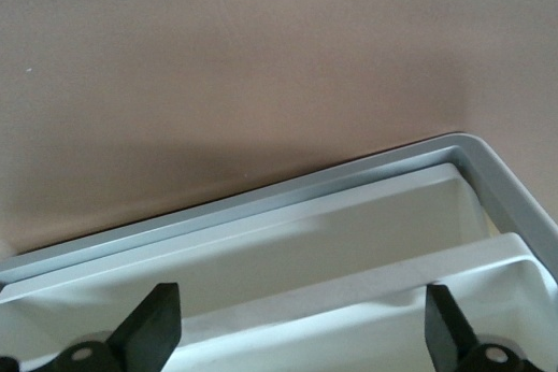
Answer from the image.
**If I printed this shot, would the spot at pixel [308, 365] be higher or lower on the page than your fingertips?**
Lower.

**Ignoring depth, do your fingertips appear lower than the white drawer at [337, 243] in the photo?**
Yes.

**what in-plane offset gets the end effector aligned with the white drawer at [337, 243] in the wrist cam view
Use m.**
right by 0.014 / up by 0.010

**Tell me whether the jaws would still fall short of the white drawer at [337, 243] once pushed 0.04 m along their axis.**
Yes.

